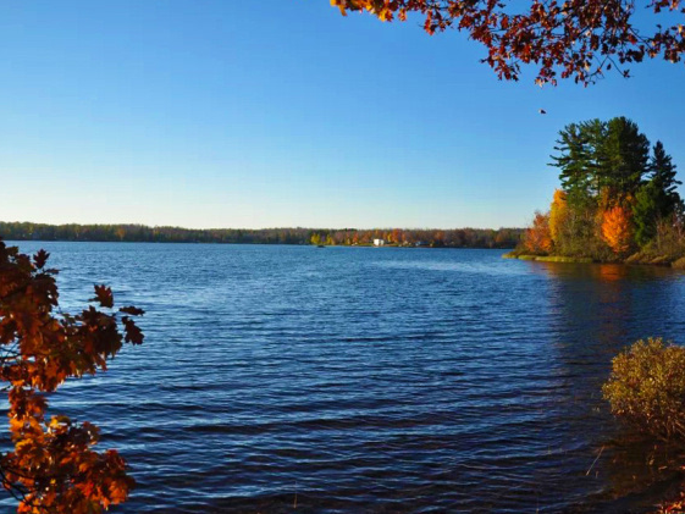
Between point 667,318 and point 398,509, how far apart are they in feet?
84.1

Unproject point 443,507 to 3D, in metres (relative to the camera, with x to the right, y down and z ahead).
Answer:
(1.45, 3.59, 8.40)

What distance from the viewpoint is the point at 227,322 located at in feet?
89.9

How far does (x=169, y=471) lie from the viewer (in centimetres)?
957

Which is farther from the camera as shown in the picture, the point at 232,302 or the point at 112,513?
the point at 232,302

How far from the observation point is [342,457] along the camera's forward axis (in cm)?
1027

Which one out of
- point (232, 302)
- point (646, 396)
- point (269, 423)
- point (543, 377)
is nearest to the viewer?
point (646, 396)

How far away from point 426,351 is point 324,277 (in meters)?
45.0

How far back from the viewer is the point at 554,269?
76560 mm

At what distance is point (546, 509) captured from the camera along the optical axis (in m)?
8.24

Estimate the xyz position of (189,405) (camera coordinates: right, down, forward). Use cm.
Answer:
(-346, 338, 1337)

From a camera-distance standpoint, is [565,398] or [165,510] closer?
[165,510]

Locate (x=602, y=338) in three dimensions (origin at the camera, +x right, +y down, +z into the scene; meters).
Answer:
(10.28, 3.24, 23.09)

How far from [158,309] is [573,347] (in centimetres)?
2194

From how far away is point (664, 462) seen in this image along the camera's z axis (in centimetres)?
980

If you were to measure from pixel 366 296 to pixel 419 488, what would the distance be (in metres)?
33.7

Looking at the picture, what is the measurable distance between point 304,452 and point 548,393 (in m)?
7.19

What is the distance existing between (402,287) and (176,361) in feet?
114

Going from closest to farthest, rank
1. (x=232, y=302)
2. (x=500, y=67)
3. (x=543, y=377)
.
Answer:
(x=500, y=67)
(x=543, y=377)
(x=232, y=302)

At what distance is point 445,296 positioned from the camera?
42479mm

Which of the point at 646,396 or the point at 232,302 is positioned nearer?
the point at 646,396

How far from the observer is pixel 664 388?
10.1 m

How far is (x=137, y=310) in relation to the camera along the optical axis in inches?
168
